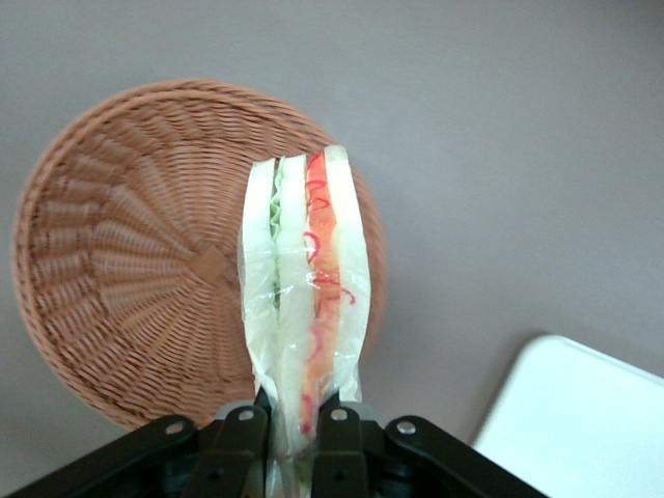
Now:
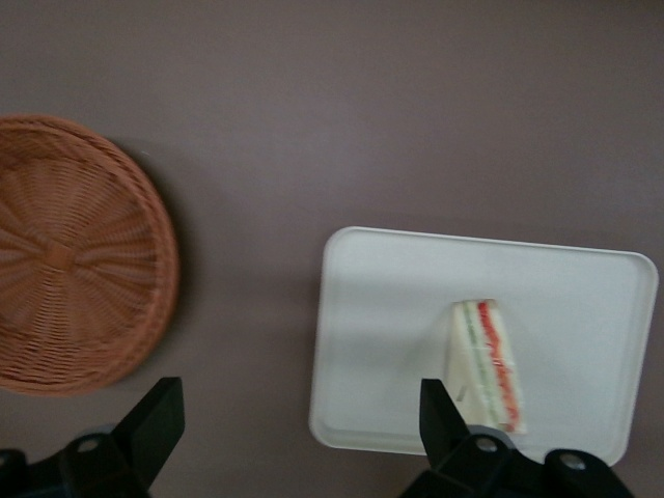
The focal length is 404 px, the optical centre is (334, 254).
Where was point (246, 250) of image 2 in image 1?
[430, 323]
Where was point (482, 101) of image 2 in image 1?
out of view
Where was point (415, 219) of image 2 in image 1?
[627, 347]
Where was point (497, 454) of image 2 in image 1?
on the gripper
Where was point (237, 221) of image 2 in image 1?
[432, 287]
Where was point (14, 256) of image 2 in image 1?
[154, 247]
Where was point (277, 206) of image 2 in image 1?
[484, 285]
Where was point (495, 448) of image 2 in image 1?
on the gripper
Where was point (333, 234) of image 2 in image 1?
[533, 336]
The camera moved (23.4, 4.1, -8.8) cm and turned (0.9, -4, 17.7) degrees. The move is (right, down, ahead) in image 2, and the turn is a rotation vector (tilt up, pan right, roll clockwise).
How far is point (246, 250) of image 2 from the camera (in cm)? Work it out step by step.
Same point in image 1: (430, 323)
Lens distortion: small
Without the rotation = (430, 323) rotated by (-0.9, 4, -17.7) degrees = (478, 293)
Shift in x = 478 − 246 = 232 px
Pixels from centre = 478 − 334 = 144 px
Depth = (focal length × move right − pixels from centre × move ahead) ÷ shift = (404 × 23.4 − 144 × (-8.8)) ÷ 232 = (9453.6 − (-1267.2)) ÷ 232 = 10720.8 ÷ 232 = 46.2 cm
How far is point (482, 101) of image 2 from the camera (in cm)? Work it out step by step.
Same point in image 1: out of view, so can't triangulate
Depth by eye ≈ 43.9 cm
